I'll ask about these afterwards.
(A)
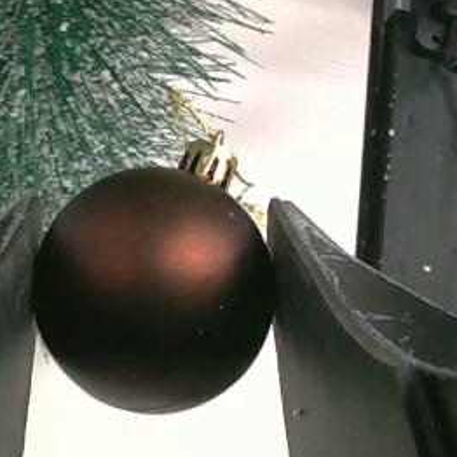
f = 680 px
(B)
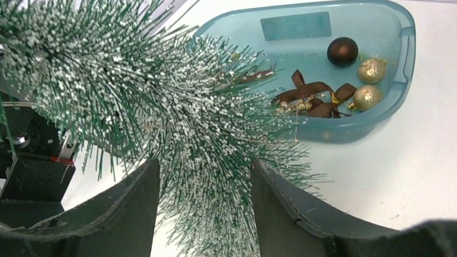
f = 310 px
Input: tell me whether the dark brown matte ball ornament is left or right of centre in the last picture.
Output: right
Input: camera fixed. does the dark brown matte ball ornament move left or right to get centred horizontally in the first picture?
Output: right
